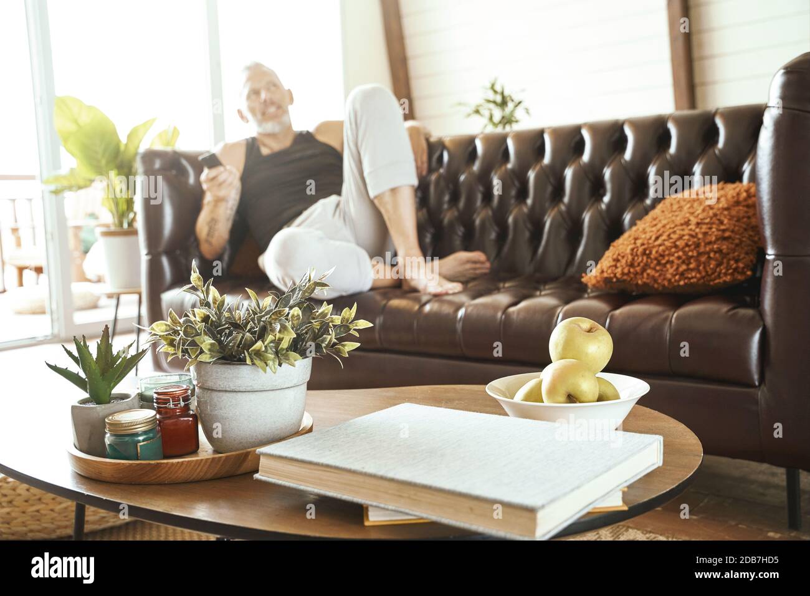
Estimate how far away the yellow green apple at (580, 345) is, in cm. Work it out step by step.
Edge pixels: (548, 345), (613, 345)
Real size ~ 9.0 cm
Size in pixels = 613 - 548 = 65 px
Focal length ~ 750 px
Distance from the camera = focal length * real size / size in pixels = 750 * 9.0 / 65 = 103.8 cm
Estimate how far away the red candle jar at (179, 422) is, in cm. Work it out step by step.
Edge pixels: (170, 385), (184, 456)
Real size ~ 8.9 cm
Size in pixels = sqrt((184 - 170)**2 + (456 - 385)**2) = 72 px
Distance from the camera = focal length * real size / size in pixels = 750 * 8.9 / 72 = 92.7 cm
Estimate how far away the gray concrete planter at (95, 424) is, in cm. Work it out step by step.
Edge pixels: (70, 407), (139, 407)
Real size ~ 8.6 cm
Size in pixels = 139 - 70 = 69 px
Distance from the camera = focal length * real size / size in pixels = 750 * 8.6 / 69 = 93.5 cm
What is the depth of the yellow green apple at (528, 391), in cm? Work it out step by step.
Edge pixels: (513, 398), (542, 398)
Real size ~ 3.8 cm
Size in pixels = 542 - 513 = 29 px
Distance from the camera = focal length * real size / size in pixels = 750 * 3.8 / 29 = 98.3 cm
